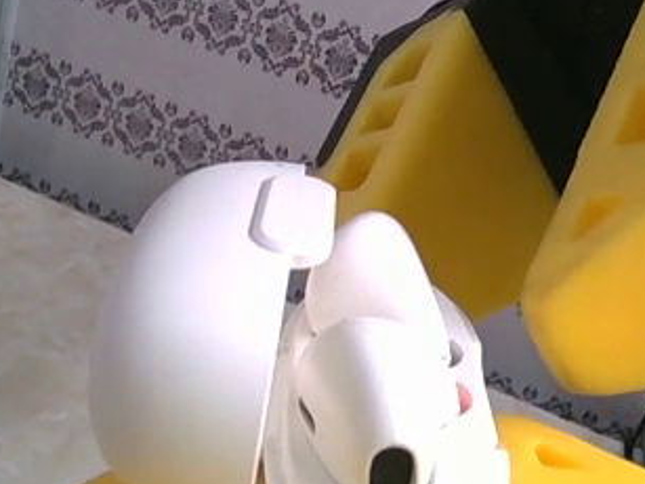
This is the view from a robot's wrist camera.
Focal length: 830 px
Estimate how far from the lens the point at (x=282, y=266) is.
2.7 in
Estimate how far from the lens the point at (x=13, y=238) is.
28.3 in
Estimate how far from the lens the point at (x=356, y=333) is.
2.7 in
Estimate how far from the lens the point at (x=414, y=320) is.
2.9 in
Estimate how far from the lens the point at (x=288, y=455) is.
2.7 in
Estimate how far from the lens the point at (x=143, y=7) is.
30.5 in
